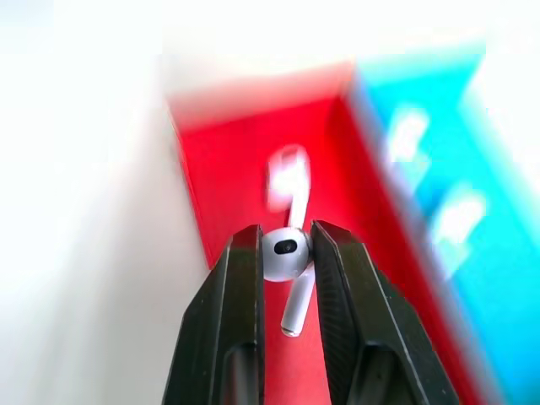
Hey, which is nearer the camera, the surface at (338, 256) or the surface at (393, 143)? surface at (338, 256)
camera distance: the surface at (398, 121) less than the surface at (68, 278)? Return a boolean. False
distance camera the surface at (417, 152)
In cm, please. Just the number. 18
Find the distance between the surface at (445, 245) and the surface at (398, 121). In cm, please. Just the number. 7
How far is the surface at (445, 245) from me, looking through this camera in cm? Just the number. 17
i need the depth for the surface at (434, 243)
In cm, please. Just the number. 17
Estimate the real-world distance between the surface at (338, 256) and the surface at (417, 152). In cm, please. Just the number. 13
